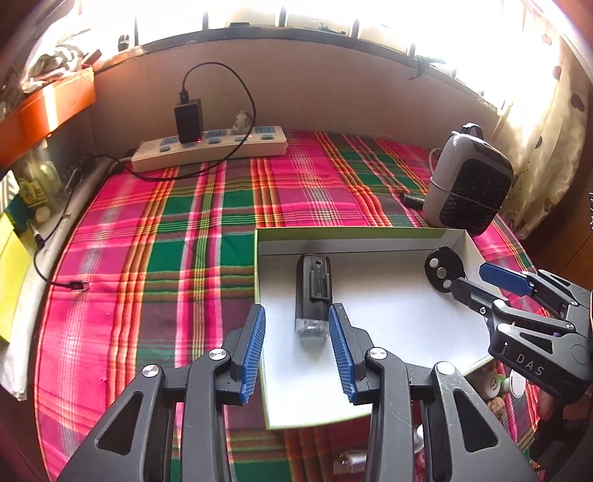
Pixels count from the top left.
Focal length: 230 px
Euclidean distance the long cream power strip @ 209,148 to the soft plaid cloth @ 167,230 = 15 centimetres
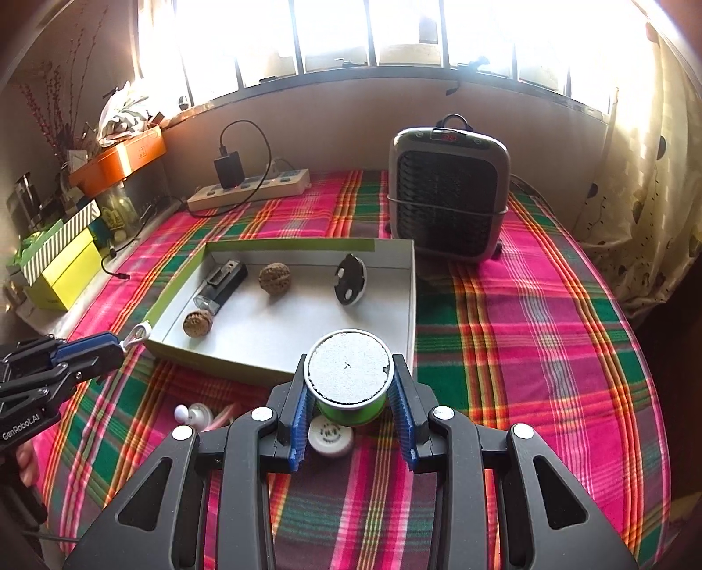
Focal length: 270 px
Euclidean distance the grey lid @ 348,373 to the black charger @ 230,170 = 49 centimetres
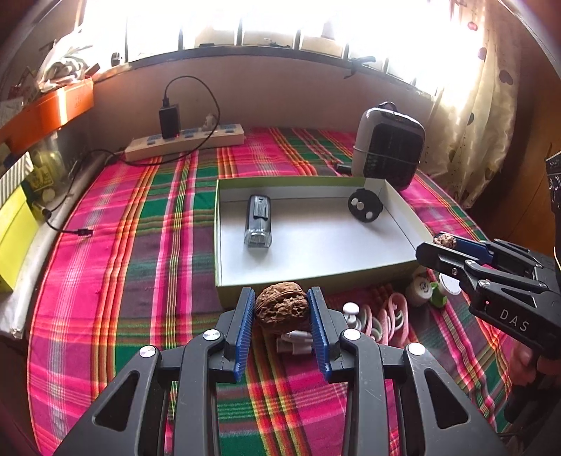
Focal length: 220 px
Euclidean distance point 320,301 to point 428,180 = 50 centimetres
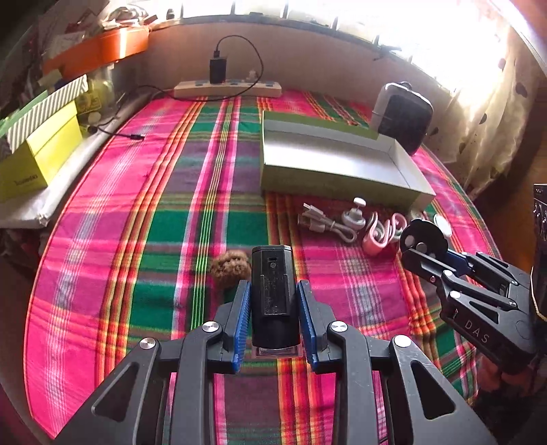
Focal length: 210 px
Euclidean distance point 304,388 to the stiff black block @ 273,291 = 8 centimetres
